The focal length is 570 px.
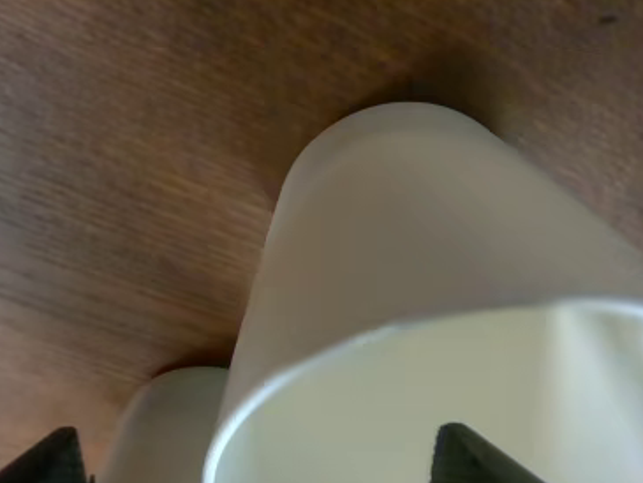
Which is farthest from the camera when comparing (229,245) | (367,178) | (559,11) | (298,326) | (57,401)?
(57,401)

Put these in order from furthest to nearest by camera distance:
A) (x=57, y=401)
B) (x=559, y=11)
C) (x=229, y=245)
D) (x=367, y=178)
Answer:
(x=57, y=401) → (x=229, y=245) → (x=559, y=11) → (x=367, y=178)

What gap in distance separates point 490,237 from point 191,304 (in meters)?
0.109

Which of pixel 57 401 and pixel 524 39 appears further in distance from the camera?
pixel 57 401

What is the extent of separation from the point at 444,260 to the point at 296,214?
0.044 metres

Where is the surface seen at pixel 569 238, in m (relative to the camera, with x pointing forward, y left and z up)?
(0.079, -0.033, 0.000)

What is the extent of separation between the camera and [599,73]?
0.133 m

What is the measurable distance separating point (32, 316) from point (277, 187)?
0.087 meters

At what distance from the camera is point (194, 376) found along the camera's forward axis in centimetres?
17.6

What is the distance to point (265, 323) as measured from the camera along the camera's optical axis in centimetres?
8.4

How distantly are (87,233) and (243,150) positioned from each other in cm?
5.0

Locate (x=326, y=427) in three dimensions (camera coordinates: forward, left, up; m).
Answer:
(0.125, -0.001, -0.041)

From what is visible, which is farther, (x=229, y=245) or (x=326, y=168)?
(x=229, y=245)

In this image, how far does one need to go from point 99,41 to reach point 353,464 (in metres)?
0.108

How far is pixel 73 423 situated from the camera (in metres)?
0.194

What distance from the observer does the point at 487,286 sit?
6.7 centimetres

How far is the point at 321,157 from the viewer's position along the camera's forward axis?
0.125m

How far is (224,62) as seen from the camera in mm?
127

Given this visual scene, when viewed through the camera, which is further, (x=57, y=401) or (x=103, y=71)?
(x=57, y=401)

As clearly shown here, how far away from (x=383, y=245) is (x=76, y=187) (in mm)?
96

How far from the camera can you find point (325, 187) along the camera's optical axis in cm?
11.0

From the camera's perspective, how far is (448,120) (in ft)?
0.413

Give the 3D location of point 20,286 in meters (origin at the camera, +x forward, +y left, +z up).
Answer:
(0.159, 0.088, -0.013)
